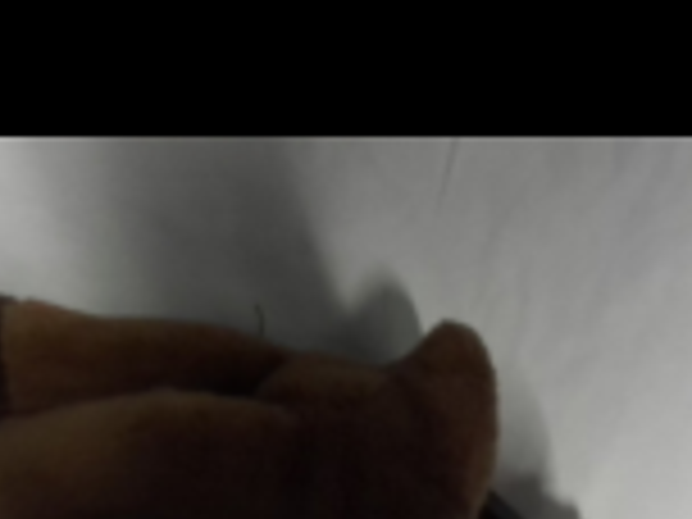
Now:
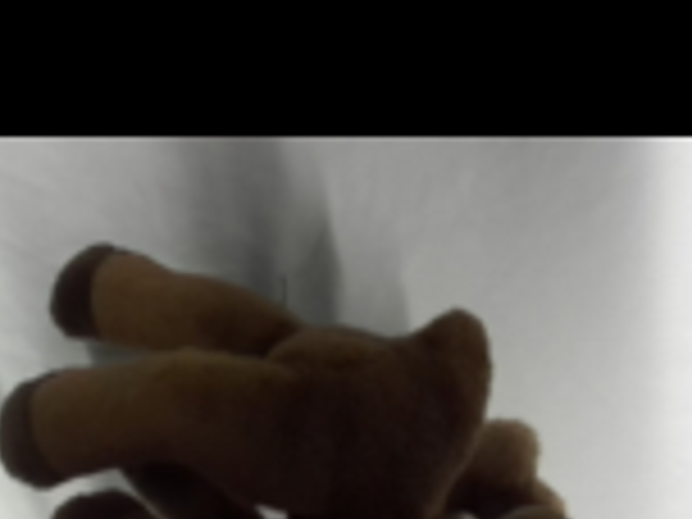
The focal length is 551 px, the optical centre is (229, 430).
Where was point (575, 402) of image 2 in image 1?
out of view
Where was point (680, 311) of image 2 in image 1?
out of view
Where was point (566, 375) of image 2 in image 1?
out of view
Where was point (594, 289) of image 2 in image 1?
out of view
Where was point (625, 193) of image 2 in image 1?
out of view
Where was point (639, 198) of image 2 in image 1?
out of view
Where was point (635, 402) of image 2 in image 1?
out of view
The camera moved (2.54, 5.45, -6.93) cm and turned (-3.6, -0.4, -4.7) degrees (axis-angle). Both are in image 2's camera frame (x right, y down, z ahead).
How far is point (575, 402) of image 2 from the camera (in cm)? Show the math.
Match in image 1: out of view, so can't triangulate
Estimated depth ≈ 23.6 cm
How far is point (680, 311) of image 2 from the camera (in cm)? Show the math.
Match in image 1: out of view, so can't triangulate
Estimated depth ≈ 22.2 cm
